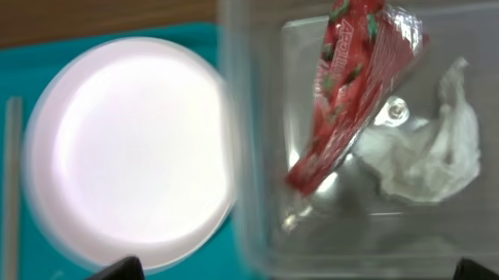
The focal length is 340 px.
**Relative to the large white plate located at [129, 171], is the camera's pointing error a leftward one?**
No.

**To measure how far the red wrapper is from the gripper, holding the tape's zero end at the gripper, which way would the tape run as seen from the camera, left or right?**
Right.

